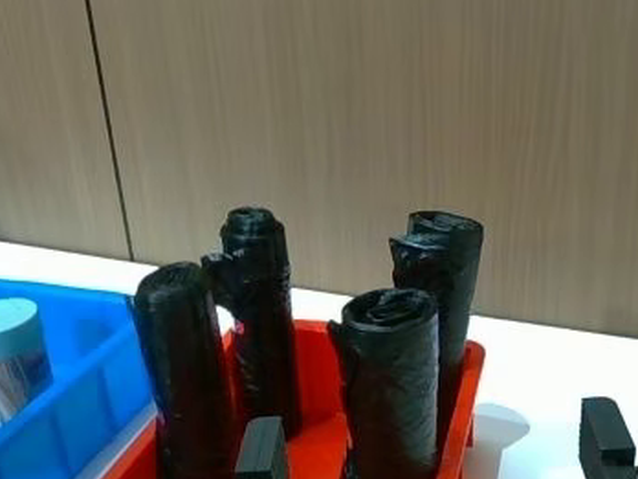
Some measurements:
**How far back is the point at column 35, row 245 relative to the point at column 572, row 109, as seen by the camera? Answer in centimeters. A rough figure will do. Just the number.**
31

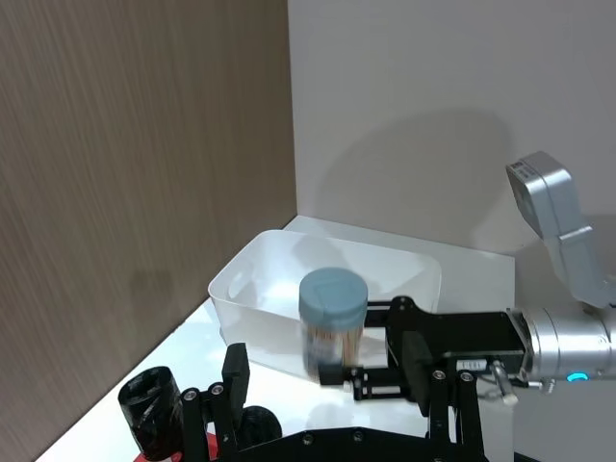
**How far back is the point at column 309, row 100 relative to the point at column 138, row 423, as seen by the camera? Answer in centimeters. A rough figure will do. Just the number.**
51

